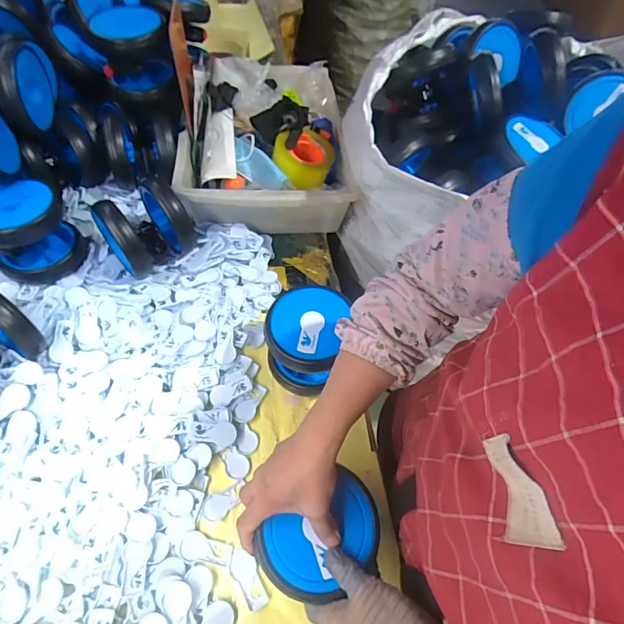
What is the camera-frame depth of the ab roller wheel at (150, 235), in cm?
67.9
